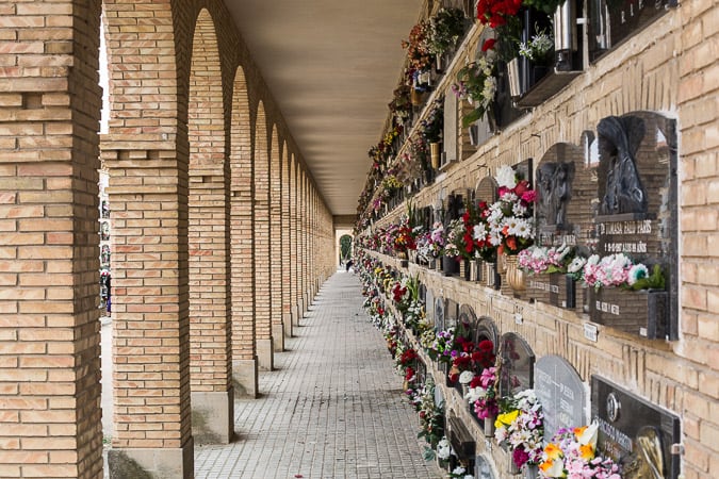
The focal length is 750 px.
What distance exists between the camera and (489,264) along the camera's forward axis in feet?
17.9

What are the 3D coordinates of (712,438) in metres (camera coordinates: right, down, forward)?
(1.04, 0.59, 2.21)

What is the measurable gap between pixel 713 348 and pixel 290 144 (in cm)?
1967

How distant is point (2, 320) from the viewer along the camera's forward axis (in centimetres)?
466

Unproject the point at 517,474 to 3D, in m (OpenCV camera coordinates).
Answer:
(0.97, 1.45, 4.60)

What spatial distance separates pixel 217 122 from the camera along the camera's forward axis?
31.8ft

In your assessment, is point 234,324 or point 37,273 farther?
point 234,324

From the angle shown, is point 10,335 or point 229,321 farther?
point 229,321

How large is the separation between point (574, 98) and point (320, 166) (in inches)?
1060

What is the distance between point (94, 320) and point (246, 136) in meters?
7.51

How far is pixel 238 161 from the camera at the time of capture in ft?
40.2

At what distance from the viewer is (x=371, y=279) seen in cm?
2450

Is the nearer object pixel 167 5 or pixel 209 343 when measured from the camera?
pixel 167 5

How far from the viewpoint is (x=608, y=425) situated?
296 cm

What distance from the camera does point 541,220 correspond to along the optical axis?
3854mm

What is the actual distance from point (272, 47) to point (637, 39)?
968 centimetres

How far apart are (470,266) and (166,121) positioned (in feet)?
10.7

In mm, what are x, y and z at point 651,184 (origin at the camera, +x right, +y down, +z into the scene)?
(996, -187, 2549)

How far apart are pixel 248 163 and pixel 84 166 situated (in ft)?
24.8

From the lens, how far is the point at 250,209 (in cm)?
1235

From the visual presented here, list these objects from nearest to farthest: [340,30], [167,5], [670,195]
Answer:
[670,195]
[167,5]
[340,30]

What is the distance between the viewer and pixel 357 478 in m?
8.14

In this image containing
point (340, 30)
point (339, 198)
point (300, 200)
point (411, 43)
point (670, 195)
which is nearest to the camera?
point (670, 195)
